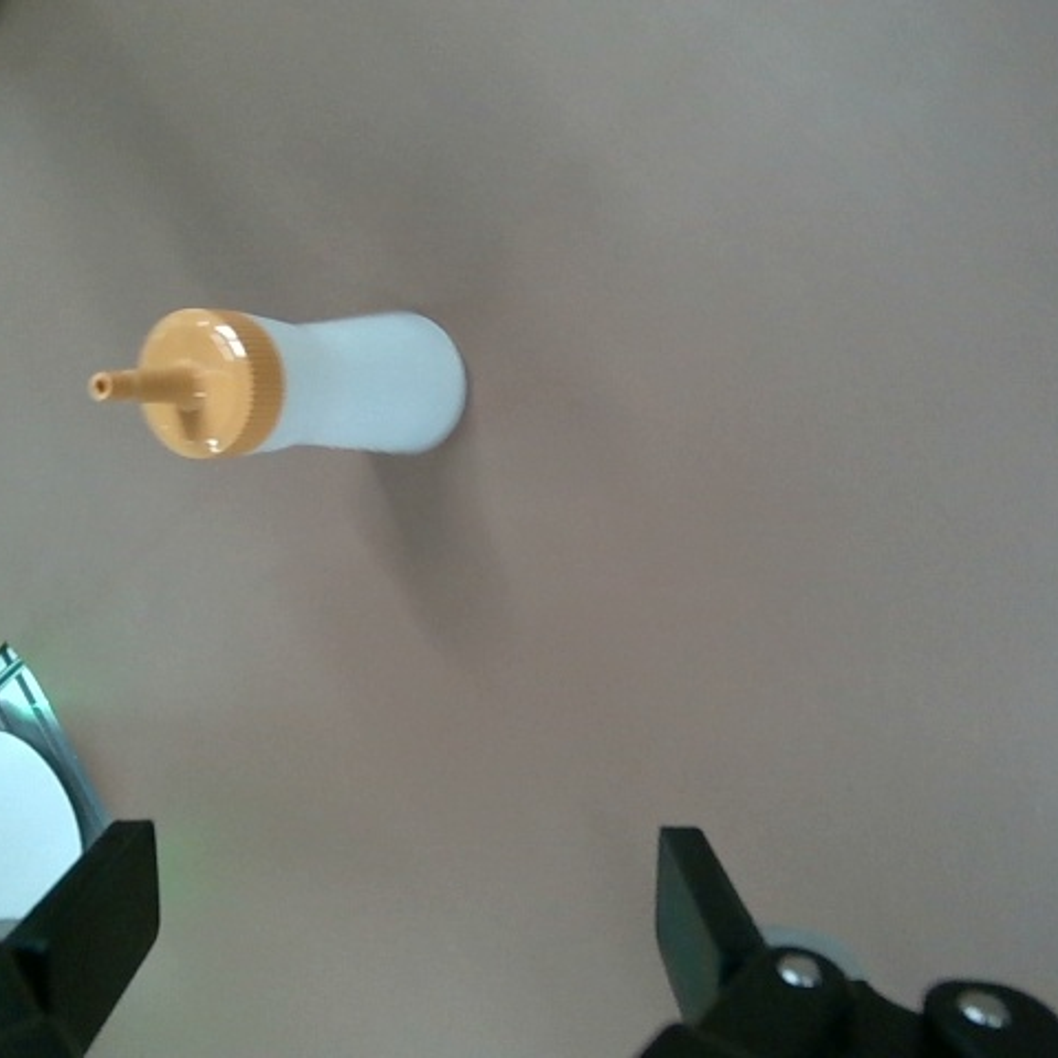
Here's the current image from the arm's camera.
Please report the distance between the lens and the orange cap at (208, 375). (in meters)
0.294 m or so.
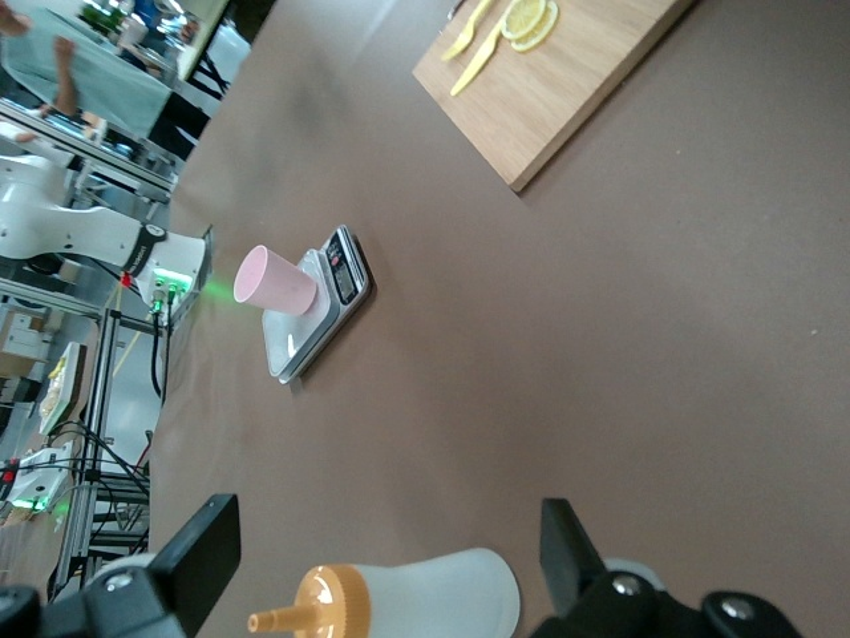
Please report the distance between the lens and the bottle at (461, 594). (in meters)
0.359 m or so.
